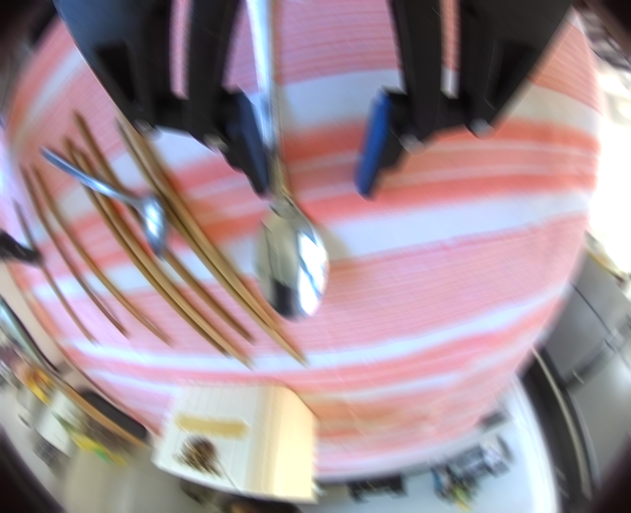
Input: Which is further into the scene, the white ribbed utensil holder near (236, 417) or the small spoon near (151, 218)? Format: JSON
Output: {"result": "white ribbed utensil holder"}
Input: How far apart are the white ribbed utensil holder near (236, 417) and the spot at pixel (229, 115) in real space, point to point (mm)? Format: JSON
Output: {"result_mm": 243}
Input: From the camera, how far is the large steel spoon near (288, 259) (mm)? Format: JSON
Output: {"result_mm": 129}
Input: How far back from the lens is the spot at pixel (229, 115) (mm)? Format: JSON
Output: {"result_mm": 65}
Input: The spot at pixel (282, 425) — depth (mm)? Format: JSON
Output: {"result_mm": 187}
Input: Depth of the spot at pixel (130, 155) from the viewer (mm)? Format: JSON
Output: {"result_mm": 108}
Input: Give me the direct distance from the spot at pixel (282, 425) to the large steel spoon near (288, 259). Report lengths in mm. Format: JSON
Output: {"result_mm": 171}
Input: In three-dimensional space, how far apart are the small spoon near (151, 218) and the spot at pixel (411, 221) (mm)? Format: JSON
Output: {"result_mm": 147}
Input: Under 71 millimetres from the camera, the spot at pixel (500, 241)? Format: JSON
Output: {"result": false}
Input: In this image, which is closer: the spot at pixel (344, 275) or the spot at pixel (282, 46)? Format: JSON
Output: {"result": "spot at pixel (282, 46)"}
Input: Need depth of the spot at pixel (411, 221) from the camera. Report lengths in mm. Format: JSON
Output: {"result_mm": 133}
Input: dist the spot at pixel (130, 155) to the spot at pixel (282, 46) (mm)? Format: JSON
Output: {"result_mm": 109}
